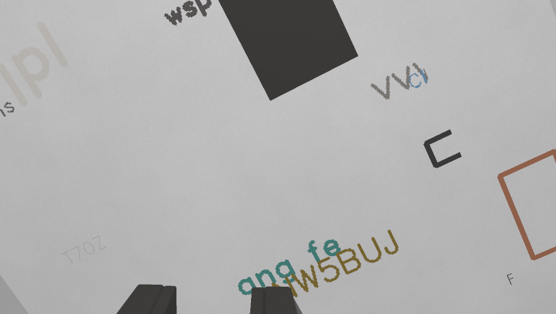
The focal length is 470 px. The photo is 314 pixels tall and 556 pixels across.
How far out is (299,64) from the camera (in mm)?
152

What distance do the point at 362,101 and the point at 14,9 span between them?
11.5 cm

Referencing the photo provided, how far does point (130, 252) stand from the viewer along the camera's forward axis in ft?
0.556

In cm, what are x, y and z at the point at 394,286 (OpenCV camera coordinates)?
(4.3, 4.7, 17.2)

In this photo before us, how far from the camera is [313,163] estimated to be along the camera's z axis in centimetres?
16.0

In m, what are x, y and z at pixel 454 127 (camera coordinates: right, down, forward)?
(0.059, -0.010, 0.157)

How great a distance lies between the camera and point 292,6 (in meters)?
0.148

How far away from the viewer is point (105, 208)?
165mm

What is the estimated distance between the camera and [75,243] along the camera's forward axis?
16.9cm

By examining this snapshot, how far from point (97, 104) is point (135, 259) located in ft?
0.187

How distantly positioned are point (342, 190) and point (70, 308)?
111 mm

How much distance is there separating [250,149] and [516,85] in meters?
0.090

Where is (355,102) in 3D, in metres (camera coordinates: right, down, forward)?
(0.026, -0.018, 0.155)

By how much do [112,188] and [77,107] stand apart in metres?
0.030

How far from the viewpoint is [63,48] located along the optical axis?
5.98 inches

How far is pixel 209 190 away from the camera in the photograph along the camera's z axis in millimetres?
163

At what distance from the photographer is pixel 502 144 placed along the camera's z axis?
158 millimetres

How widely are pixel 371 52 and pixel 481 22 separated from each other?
3.5 centimetres
